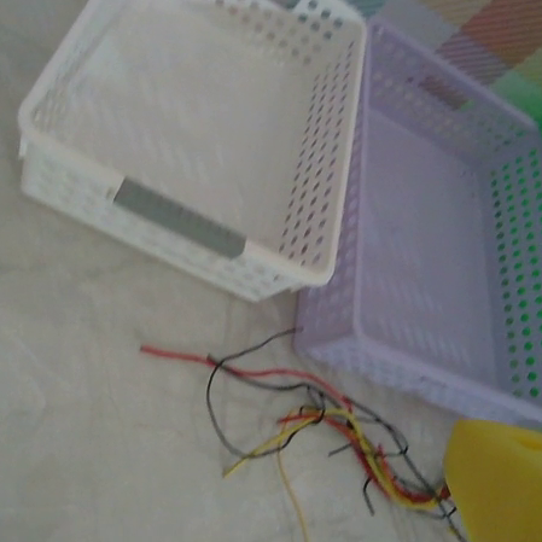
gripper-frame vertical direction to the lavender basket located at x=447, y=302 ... down
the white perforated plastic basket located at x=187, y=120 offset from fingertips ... left: 0.01 m, then up: 0.01 m, then forward: 0.35 m
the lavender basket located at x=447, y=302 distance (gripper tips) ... 0.45 m
